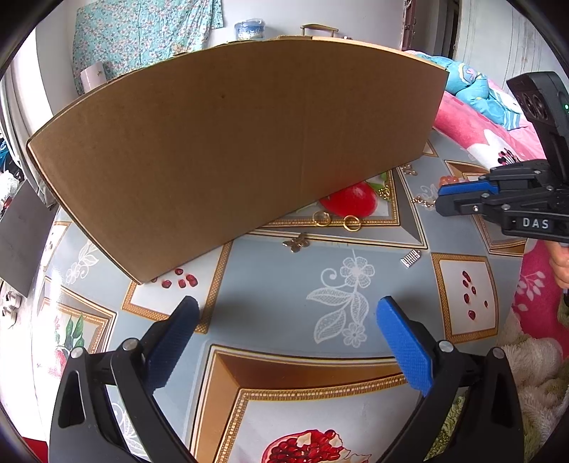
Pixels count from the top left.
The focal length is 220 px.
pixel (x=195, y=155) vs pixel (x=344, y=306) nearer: pixel (x=195, y=155)
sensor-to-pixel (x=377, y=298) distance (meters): 0.115
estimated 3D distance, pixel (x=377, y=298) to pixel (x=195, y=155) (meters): 0.120
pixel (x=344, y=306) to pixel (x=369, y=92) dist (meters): 0.125
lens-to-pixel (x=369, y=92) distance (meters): 0.100
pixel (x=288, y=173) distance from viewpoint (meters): 0.123
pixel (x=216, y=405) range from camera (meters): 0.083
